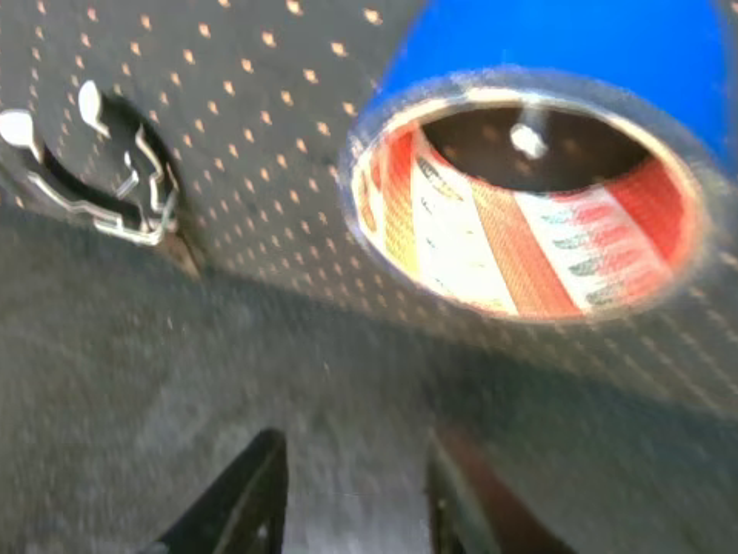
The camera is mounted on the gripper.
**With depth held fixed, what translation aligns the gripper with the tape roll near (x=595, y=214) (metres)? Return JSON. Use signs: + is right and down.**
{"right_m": 0.066, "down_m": -0.024}

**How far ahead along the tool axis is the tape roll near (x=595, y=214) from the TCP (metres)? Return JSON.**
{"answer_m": 0.060}

